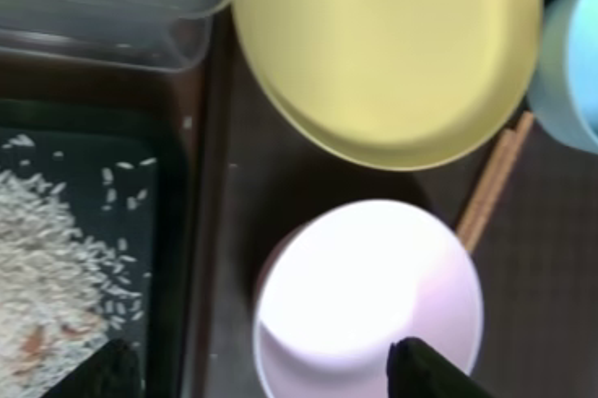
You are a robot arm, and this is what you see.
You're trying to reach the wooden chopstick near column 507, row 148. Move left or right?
right
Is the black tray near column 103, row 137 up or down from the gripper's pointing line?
down
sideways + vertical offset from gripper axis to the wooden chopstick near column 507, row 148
right by 14.9 cm and down by 5.0 cm
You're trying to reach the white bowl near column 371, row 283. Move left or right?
right
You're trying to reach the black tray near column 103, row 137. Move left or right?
left
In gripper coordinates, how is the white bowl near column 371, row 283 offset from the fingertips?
right by 6.2 cm, down by 11.0 cm and forward by 17.0 cm
